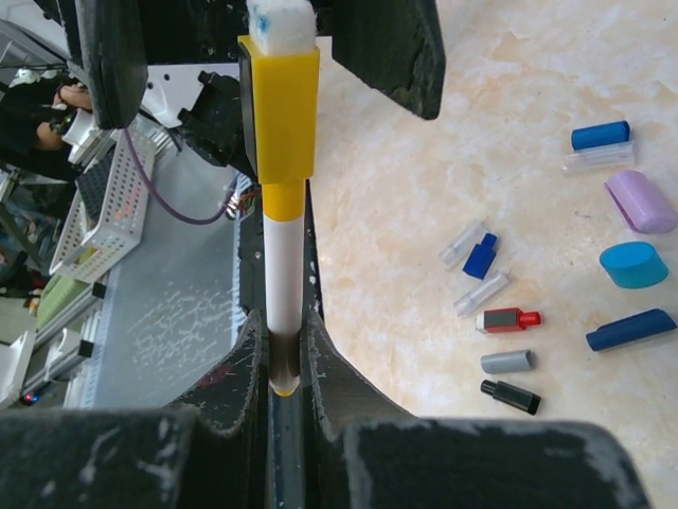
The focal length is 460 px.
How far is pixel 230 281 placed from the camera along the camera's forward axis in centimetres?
56.0

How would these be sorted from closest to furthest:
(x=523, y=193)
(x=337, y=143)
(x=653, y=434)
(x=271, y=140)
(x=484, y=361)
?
(x=271, y=140), (x=653, y=434), (x=484, y=361), (x=523, y=193), (x=337, y=143)

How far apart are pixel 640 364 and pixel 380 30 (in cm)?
24.5

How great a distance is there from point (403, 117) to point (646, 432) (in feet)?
1.116

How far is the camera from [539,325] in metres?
0.305

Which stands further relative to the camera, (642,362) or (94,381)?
(94,381)

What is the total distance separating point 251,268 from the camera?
1.765 feet

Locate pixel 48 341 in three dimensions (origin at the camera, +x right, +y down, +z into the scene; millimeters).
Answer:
(-607, 183, 903)

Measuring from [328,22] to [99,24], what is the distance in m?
0.097

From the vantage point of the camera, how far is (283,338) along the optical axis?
0.121 metres

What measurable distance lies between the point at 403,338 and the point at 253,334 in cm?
26.7

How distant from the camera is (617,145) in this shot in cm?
31.1

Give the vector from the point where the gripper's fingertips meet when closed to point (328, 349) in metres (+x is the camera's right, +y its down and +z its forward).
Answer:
(0.014, 0.001, -0.040)

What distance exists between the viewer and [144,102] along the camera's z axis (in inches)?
18.07

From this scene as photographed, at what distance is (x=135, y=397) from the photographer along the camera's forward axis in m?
0.601

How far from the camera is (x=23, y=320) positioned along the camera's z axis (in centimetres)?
361.8

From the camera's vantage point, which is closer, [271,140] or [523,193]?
[271,140]

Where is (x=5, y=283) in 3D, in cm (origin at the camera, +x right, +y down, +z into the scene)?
(-227.8, 19.9, 293.1)

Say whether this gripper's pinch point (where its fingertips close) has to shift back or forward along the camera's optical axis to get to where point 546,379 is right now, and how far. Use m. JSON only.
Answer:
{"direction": "forward", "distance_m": 0.141}

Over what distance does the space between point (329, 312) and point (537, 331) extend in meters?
0.188

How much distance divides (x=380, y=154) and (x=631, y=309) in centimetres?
27.4

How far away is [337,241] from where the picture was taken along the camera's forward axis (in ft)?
1.539

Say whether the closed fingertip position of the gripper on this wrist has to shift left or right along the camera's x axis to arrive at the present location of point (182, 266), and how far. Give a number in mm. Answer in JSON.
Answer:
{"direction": "left", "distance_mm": 215}

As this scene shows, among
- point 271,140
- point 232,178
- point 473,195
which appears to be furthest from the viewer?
point 232,178

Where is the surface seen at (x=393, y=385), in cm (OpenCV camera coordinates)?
(4.1, 10.1, 35.8)

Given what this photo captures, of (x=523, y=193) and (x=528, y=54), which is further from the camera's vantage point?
(x=528, y=54)

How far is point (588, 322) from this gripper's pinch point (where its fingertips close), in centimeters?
21.7
